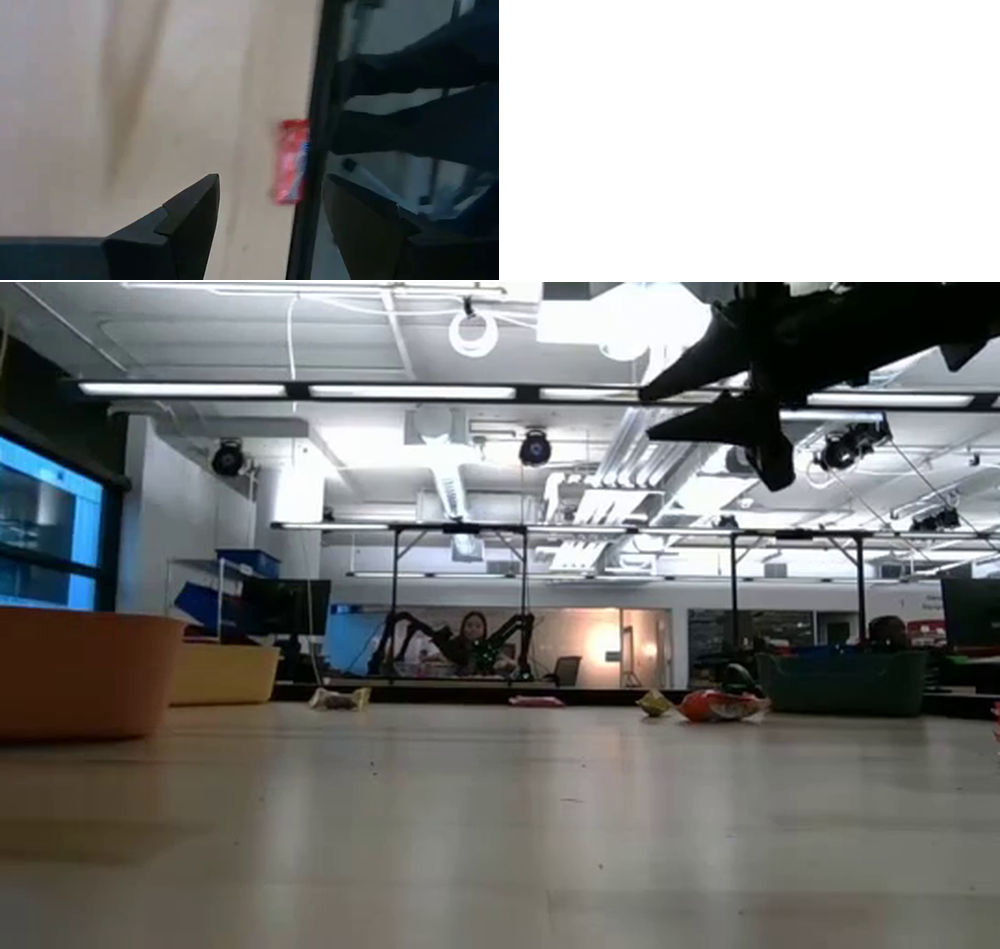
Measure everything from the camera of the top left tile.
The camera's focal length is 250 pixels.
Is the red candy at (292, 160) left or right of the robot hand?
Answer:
Right
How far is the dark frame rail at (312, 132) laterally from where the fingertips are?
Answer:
3.5 cm right
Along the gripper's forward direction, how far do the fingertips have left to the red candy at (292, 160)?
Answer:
Approximately 7.5 cm
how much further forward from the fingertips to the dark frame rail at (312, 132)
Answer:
Approximately 8.5 cm
